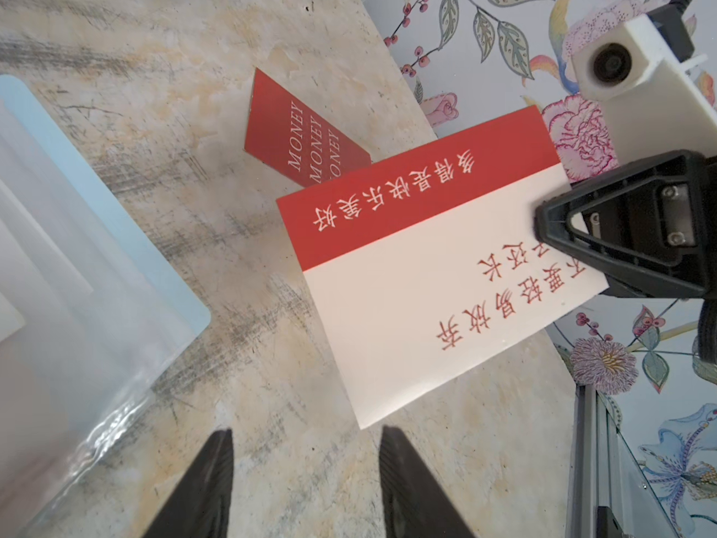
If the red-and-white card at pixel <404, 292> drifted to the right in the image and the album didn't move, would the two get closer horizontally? No
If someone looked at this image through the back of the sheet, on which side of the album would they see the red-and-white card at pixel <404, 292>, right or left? Left
